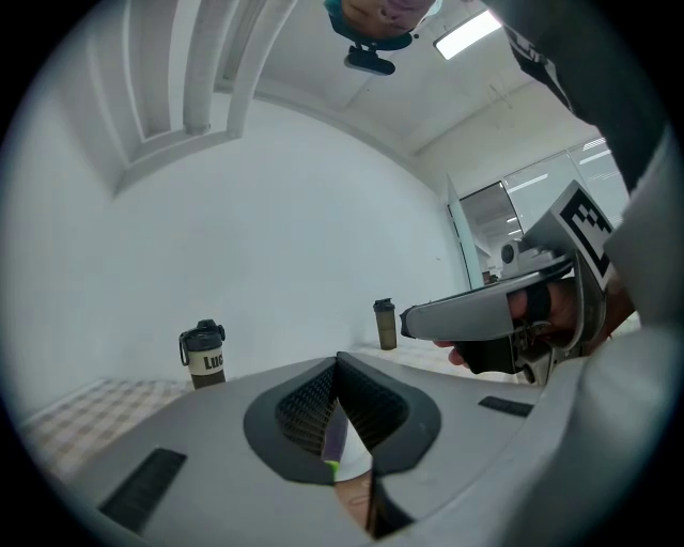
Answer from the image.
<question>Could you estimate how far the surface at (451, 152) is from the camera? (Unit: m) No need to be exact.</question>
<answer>About 2.01 m.</answer>
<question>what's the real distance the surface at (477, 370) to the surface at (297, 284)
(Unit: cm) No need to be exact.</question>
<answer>Somewhere around 64 cm.</answer>
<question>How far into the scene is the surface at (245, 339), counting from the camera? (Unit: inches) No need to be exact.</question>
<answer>Roughly 20 in.</answer>
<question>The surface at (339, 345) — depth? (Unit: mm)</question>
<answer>705 mm, roughly.</answer>
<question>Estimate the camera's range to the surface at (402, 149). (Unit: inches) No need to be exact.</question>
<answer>Maybe 84 in.</answer>
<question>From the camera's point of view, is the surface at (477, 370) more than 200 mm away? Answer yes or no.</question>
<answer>no</answer>
